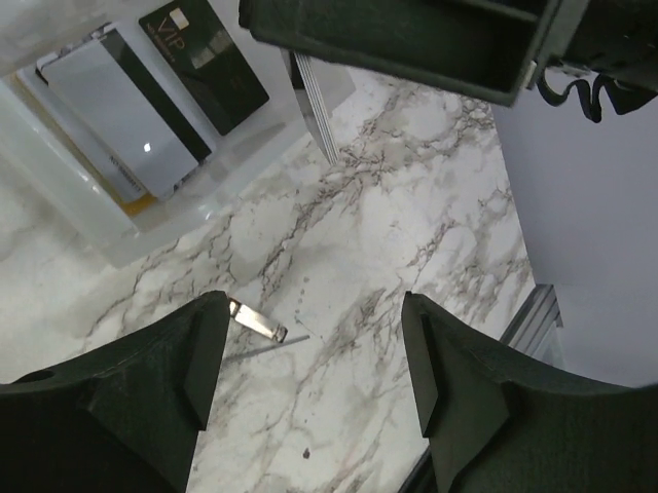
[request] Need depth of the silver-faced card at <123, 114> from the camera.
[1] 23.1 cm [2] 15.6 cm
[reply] [1] 23.1 cm
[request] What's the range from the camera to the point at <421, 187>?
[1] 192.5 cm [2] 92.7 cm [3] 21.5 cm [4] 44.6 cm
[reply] [4] 44.6 cm
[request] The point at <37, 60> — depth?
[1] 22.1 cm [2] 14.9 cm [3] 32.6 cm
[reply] [1] 22.1 cm
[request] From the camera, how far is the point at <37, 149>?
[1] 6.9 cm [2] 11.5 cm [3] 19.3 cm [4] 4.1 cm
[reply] [3] 19.3 cm
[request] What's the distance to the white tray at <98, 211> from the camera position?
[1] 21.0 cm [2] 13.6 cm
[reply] [1] 21.0 cm
